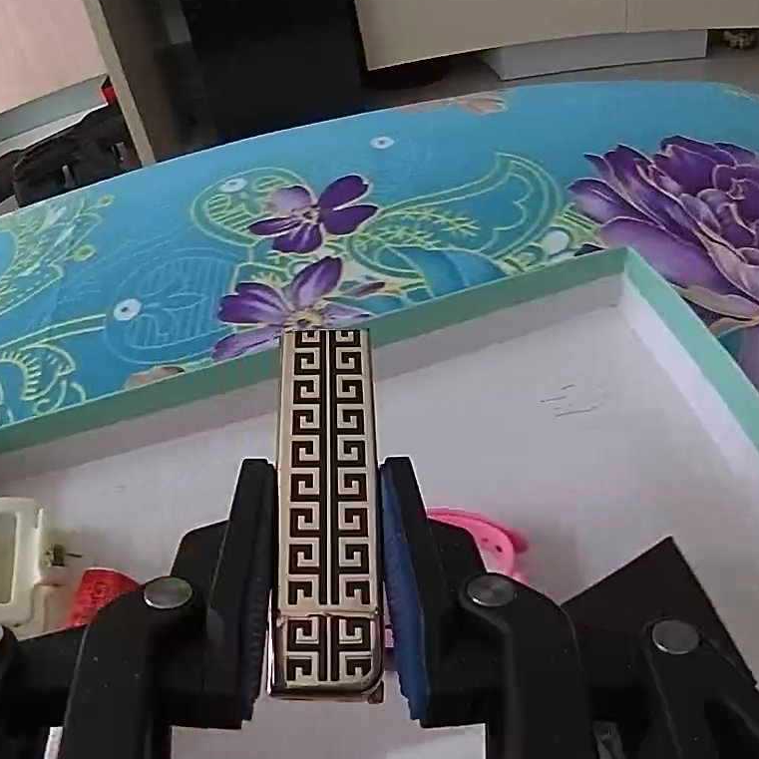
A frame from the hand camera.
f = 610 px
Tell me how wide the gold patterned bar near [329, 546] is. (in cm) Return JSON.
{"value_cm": 1.8}
